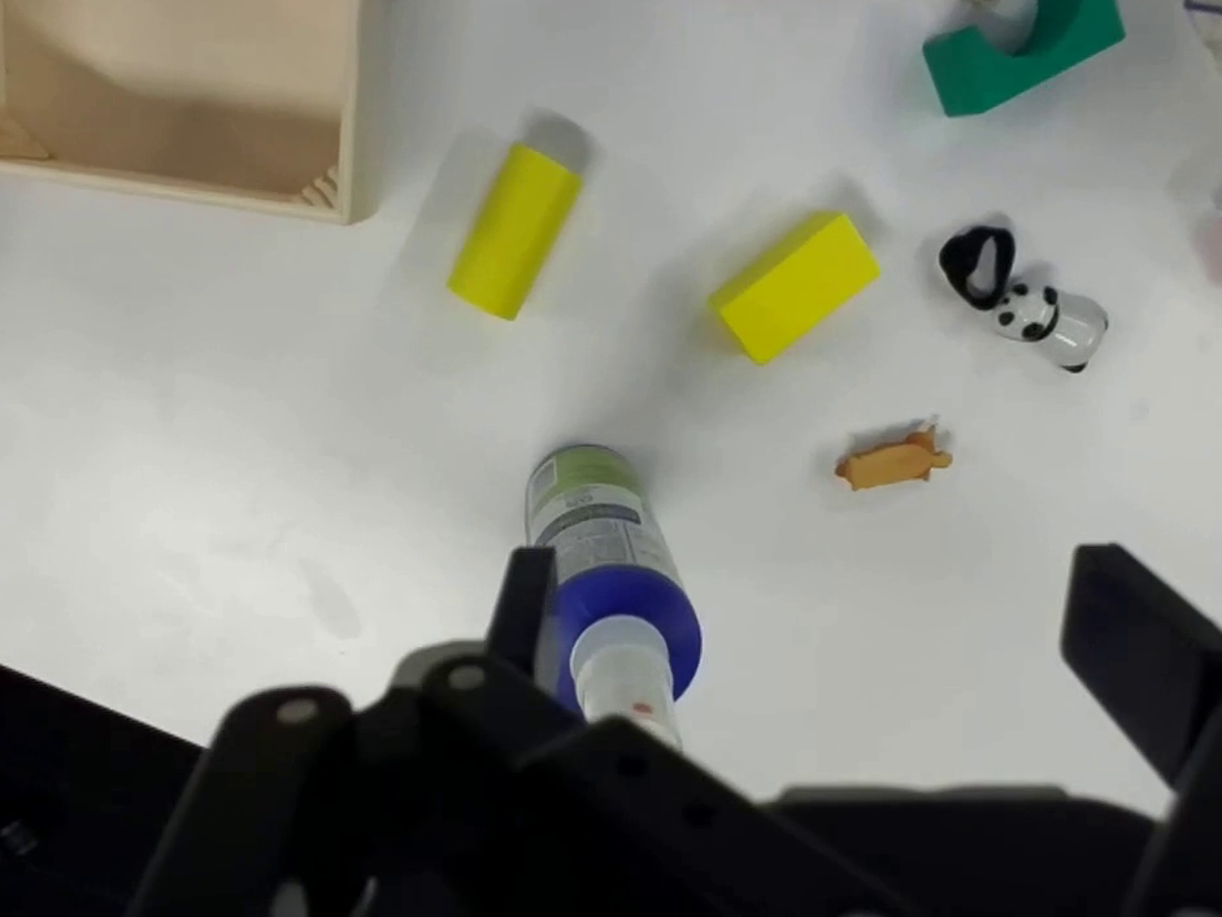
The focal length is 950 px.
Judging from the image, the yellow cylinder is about 6 cm long.
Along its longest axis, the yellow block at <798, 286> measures 6 cm.
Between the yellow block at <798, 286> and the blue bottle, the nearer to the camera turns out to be the blue bottle.
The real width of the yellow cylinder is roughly 3 cm.
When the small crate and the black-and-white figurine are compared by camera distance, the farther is the black-and-white figurine.
